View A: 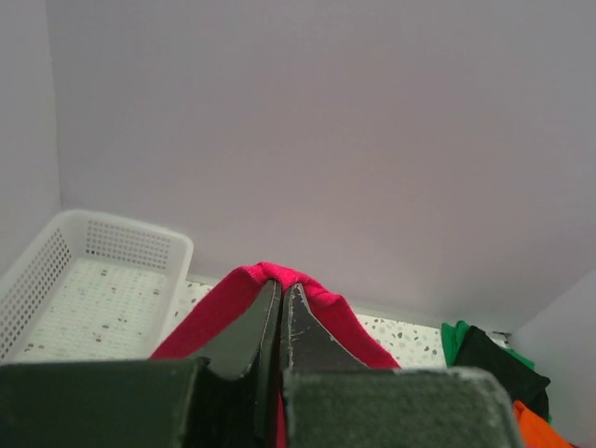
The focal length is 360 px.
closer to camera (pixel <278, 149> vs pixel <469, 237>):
pixel <278, 149>
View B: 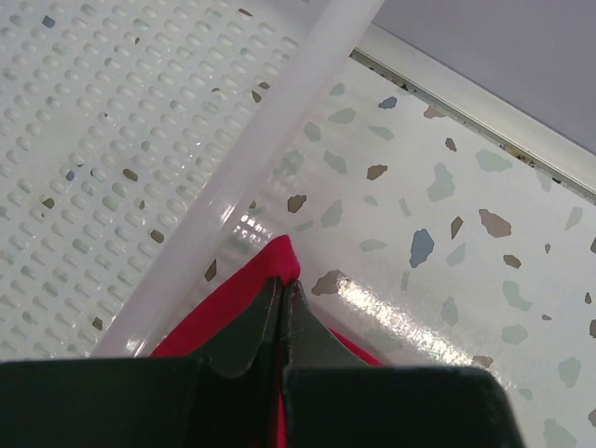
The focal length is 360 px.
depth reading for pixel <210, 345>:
8 centimeters
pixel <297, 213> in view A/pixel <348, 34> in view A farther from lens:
pixel <297, 213> in view A
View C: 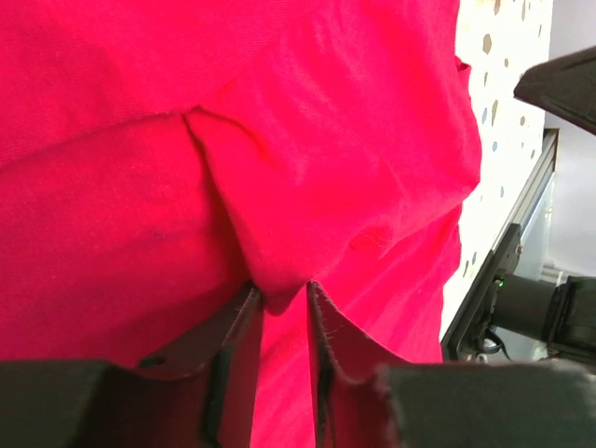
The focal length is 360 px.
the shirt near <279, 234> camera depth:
13 centimeters
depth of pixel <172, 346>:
8 centimeters
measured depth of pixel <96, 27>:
9 centimeters
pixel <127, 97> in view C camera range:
9 centimeters
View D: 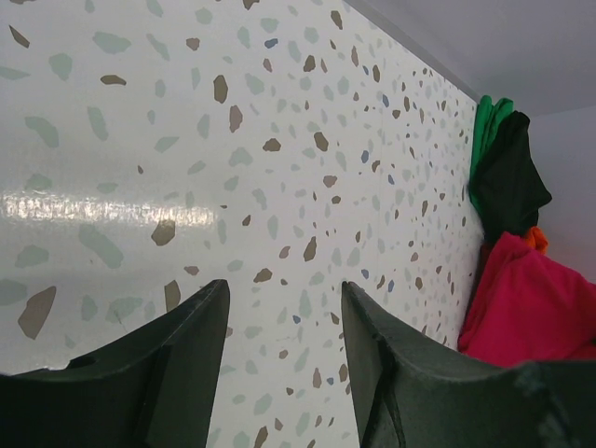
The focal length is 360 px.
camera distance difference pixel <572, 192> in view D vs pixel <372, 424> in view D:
65 centimeters
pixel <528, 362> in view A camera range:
95 centimeters
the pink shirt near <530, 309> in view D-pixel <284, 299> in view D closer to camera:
pixel <284, 299> in view D
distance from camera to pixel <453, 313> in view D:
57 centimeters
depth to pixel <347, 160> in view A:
66 centimeters
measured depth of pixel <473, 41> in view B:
21 centimeters
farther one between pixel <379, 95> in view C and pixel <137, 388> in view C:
pixel <379, 95> in view C
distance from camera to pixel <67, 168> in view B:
21 centimeters
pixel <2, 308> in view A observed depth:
55 centimeters
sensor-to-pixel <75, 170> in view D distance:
20 centimeters
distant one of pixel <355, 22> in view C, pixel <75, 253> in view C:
pixel <355, 22> in view C
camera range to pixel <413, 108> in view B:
21 centimeters
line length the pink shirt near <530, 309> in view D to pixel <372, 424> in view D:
59 centimeters
